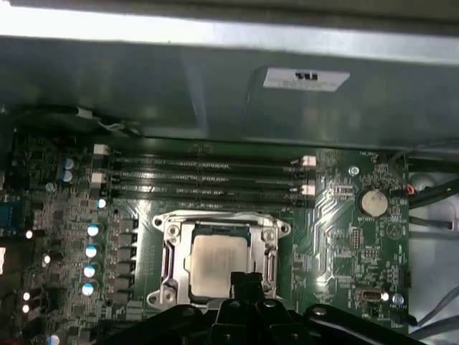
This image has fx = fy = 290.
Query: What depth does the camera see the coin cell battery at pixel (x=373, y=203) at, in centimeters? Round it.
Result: Approximately 21 cm.
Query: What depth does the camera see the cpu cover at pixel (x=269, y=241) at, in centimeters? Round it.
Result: Approximately 21 cm.
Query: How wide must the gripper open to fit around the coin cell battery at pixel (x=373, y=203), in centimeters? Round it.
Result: Approximately 2 cm.
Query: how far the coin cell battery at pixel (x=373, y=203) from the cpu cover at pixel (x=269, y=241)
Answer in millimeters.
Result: Approximately 82 mm.
